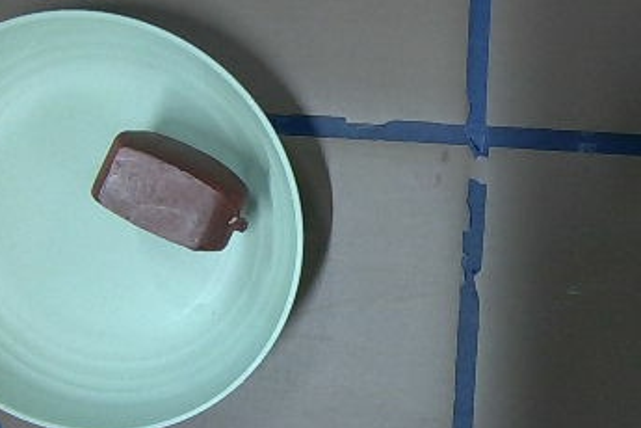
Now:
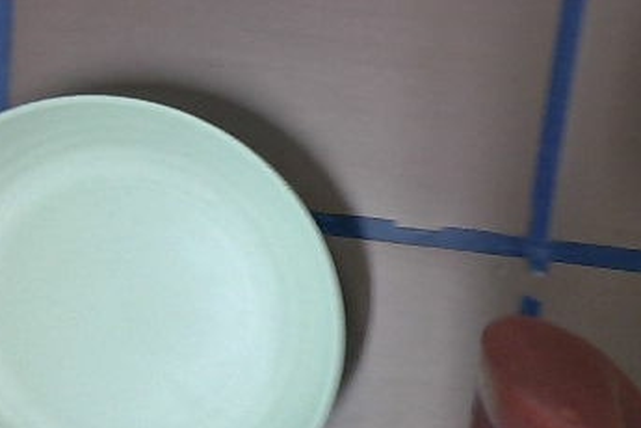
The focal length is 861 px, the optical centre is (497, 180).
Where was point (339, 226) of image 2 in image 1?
[293, 125]
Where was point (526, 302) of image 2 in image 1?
[472, 186]
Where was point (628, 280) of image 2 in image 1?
[564, 159]
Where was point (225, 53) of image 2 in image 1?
out of view
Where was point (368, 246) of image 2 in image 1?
[323, 143]
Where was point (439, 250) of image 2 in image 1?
[387, 142]
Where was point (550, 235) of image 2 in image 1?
[487, 121]
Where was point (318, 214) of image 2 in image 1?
[273, 115]
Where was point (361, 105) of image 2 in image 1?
[305, 11]
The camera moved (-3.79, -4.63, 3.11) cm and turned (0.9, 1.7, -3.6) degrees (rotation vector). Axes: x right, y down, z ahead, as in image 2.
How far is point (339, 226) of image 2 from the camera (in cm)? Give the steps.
In image 1: (293, 125)
Lens distortion: small
Corrected for the turn = (293, 125) rotated by (-0.9, -1.7, 3.6) degrees = (270, 125)
Parallax in y = 125 - 226 = -101 px
Pixels from centre = 125 - 180 = -55 px
Depth = (focal length · move down - pixels from centre · move ahead) / parallax = (861 · (-4.63) - (-55) · 3.11) / (-101) = (-3986.43 - (-171.05)) / (-101) = -3815.38 / (-101) = 37.8 cm
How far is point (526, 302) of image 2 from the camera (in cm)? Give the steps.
In image 1: (472, 186)
Lens distortion: small
Corrected for the turn = (472, 186) rotated by (-0.9, -1.7, 3.6) degrees = (446, 197)
Parallax in y = 197 - 302 = -105 px
Pixels from centre = 197 - 180 = 17 px
Depth = (focal length · move down - pixels from centre · move ahead) / parallax = (861 · (-4.63) - 17 · 3.11) / (-105) = (-3986.43 - 52.87) / (-105) = -4039.3 / (-105) = 38.5 cm
